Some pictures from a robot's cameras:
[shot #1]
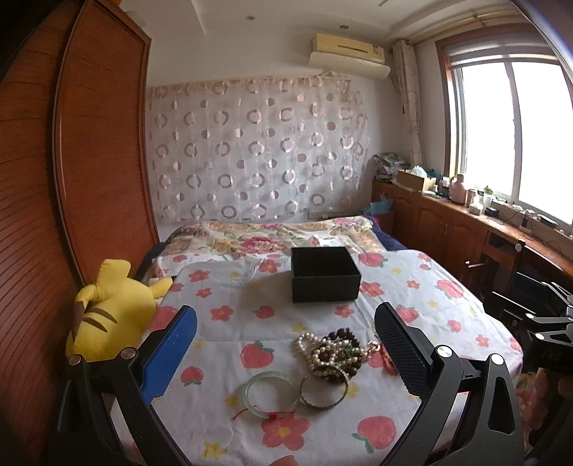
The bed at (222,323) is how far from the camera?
0.36 metres
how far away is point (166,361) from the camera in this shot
0.07 metres
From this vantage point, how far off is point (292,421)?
0.20 metres
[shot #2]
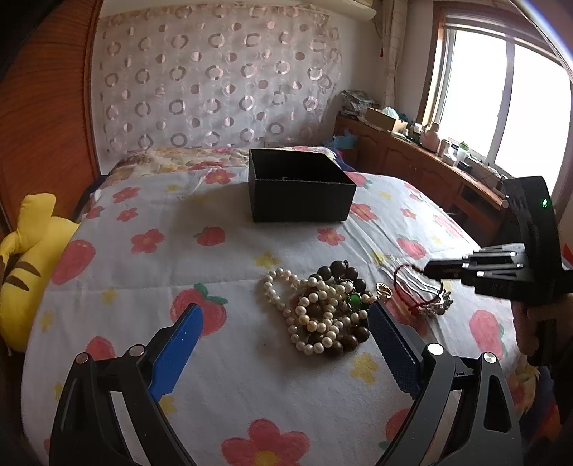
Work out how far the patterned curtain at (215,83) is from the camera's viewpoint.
1.46 metres
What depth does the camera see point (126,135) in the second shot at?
1.42 metres
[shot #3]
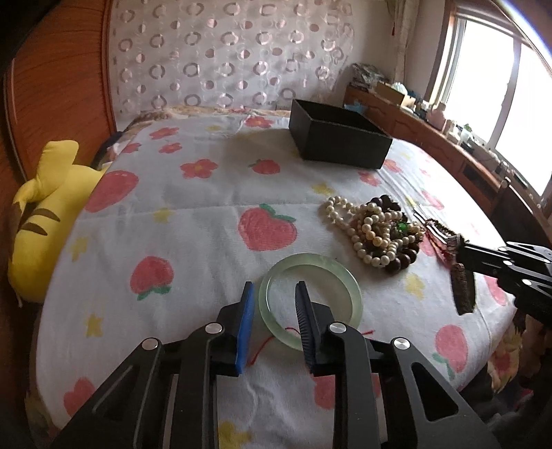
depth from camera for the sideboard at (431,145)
1.10 metres
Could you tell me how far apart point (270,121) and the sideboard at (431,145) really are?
1.40 metres
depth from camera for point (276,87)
1.70 metres
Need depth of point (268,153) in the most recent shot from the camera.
0.27 metres
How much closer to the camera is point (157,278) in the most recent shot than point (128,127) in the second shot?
1.26 metres
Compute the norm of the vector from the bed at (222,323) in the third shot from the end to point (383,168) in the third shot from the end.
2.28 metres
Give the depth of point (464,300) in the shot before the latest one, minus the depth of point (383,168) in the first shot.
-1.88 metres
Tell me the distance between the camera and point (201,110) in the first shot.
1.74 metres
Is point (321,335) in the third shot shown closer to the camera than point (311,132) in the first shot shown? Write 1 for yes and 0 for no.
1
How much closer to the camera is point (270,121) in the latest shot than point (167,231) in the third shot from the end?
1.79 metres
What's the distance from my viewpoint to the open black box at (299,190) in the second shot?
0.25 metres
